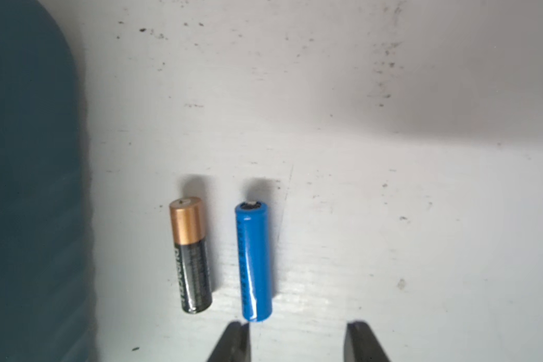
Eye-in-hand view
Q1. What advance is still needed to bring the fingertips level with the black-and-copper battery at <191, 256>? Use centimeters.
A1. 5.2

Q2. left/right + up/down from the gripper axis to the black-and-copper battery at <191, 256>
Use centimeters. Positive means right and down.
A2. -4.3, 2.1

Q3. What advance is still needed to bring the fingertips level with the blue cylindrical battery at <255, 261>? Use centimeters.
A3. 4.9

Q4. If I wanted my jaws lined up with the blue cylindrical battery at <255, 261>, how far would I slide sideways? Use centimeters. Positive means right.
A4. -1.5

